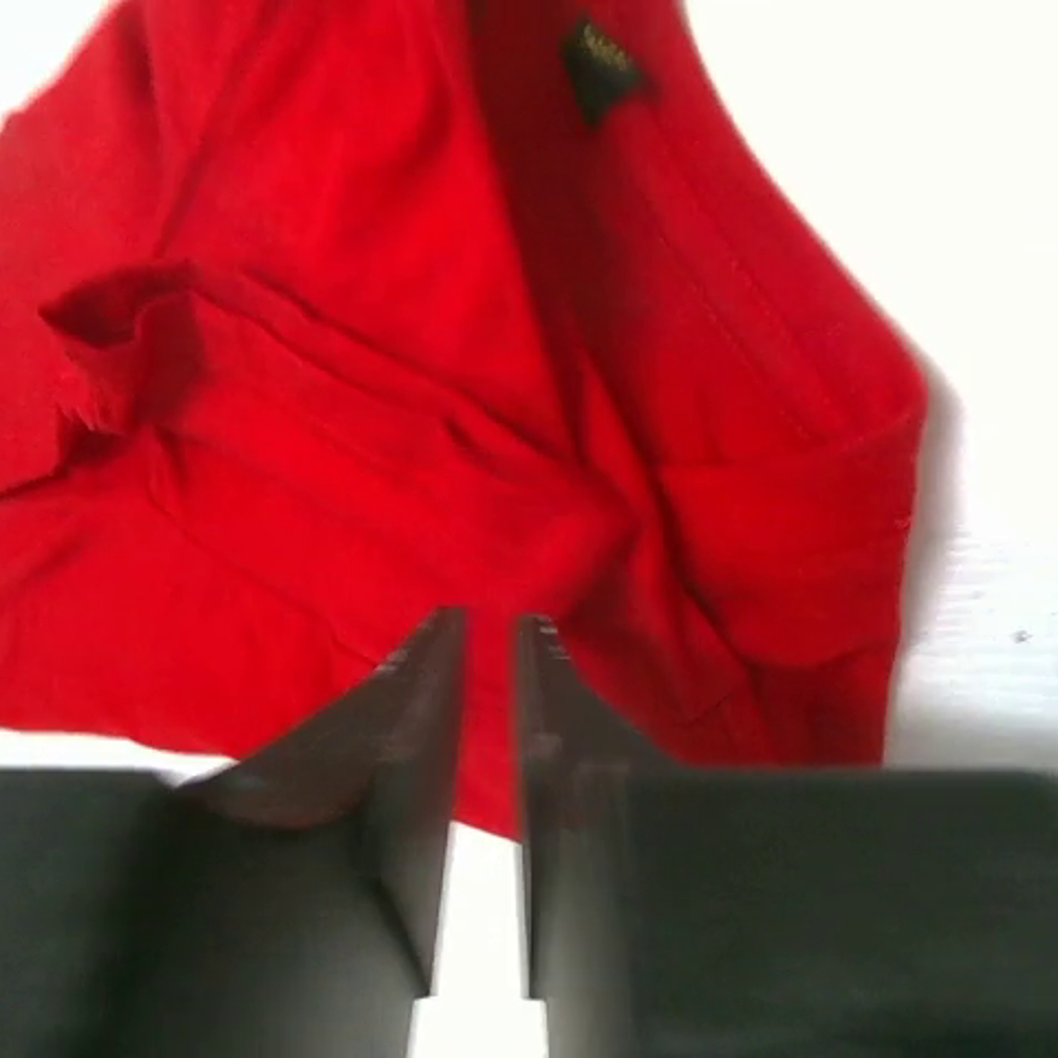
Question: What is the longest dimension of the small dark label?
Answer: It comes to about 15 millimetres.

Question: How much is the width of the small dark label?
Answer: Around 10 millimetres, I'd say.

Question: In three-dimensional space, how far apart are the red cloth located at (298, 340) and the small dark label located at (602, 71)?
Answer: I get 91 millimetres.

